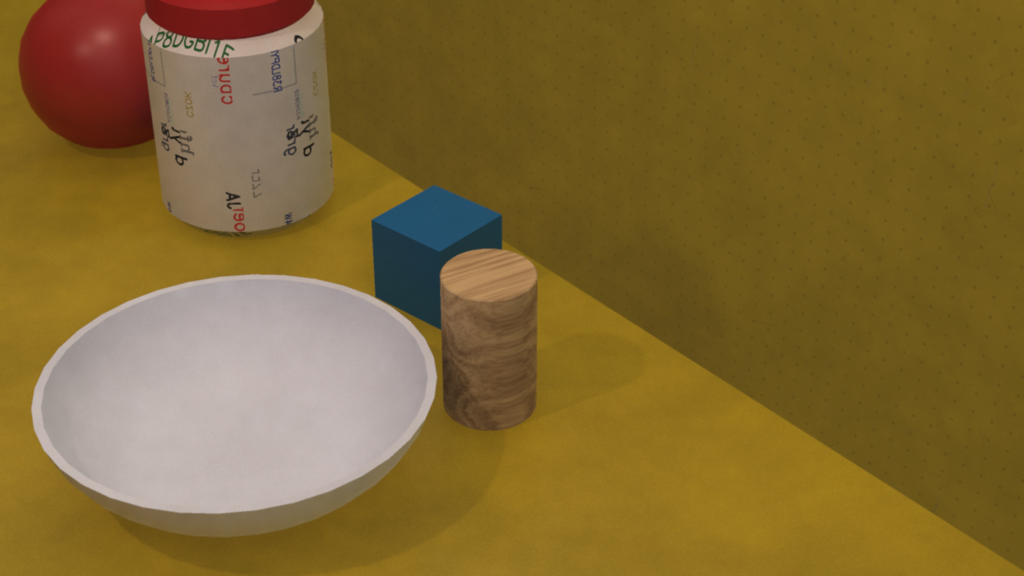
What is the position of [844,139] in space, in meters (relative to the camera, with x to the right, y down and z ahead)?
(0.177, -0.079, 0.916)

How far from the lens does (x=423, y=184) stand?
4.151ft

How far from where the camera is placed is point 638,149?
1054 mm

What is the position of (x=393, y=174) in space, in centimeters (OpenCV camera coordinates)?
(-5.1, -4.9, 73.8)

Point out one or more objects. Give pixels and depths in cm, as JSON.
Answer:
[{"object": "cylinder", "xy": [489, 338], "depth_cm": 56.7}]

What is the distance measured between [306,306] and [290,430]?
0.049 meters

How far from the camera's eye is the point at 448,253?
2.051 feet

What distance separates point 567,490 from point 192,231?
0.220m

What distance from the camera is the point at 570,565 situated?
53.2cm

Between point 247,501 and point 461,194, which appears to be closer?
point 247,501

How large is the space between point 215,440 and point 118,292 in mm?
110

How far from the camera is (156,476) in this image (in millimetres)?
562

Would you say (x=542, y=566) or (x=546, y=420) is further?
(x=546, y=420)

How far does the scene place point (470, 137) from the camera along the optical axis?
119.4 centimetres

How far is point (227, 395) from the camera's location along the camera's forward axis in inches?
23.58

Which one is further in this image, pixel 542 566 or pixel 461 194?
pixel 461 194

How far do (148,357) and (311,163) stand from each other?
0.413 feet

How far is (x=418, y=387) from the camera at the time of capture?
0.566m
